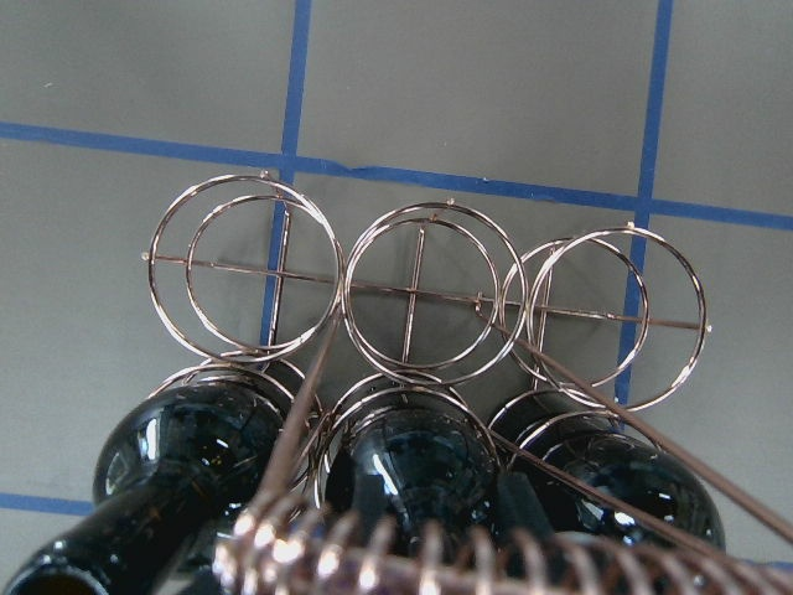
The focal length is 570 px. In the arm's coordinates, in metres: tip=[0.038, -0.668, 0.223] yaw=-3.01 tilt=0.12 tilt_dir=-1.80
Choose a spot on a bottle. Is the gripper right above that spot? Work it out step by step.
Bottle: pixel (582, 445)
Where the gripper would land: (405, 392)
Gap right in the image ≈ 0.076 m
Gap up in the image ≈ -0.009 m
Image right, in the arm's axes = (cos(yaw), sin(yaw)) = (cos(-3.01), sin(-3.01)) = (-0.991, -0.131)
Image up, in the arm's axes = (-sin(yaw), cos(yaw)) = (0.131, -0.991)
Move = gap right × image right + gap up × image up = 0.076 × (-0.991, -0.131) + (-0.009) × (0.131, -0.991) = (-0.076, -0.001) m
Target = tip + move = (0.038, -0.668) + (-0.076, -0.001) = (-0.038, -0.669) m
Length of the move = √((-0.076)² + (-0.001)²) = 0.076 m
Lined up (within 0.02 m)? 0.076 ≥ 0.02, so no
